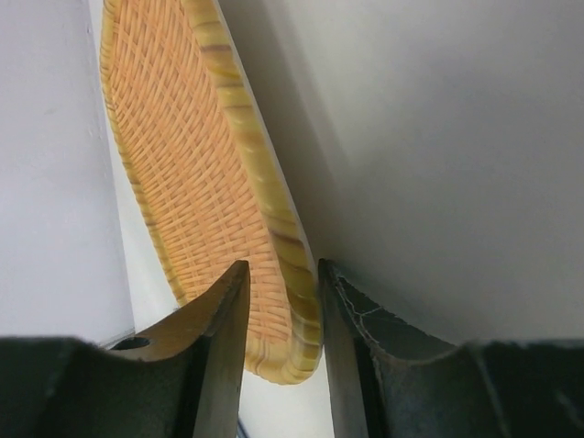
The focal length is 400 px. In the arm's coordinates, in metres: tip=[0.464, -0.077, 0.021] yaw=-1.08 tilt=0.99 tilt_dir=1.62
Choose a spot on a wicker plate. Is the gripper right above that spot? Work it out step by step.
Wicker plate: pixel (213, 196)
Going straight down, the gripper lands at: (315, 252)
Error right in the picture ≈ -0.078 m
Error up in the picture ≈ -0.005 m (as if seen from straight overhead; perspective puts the point's pixel above the landing spot)
Picture right, in the arm's axes = (cos(yaw), sin(yaw)) = (cos(-1.08), sin(-1.08)) = (0.471, -0.882)
Picture up, in the arm's axes = (-sin(yaw), cos(yaw)) = (0.882, 0.471)
Move = error right · picture right + error up · picture up = -0.078 · (0.471, -0.882) + (-0.005) · (0.882, 0.471) = (-0.041, 0.066) m
Target = tip + move = (0.464, -0.077) + (-0.041, 0.066) = (0.423, -0.011) m
Distance to move = √((-0.041)² + 0.066²) = 0.078 m
Lined up (within 0.02 m)? 0.078 ≥ 0.02, so no
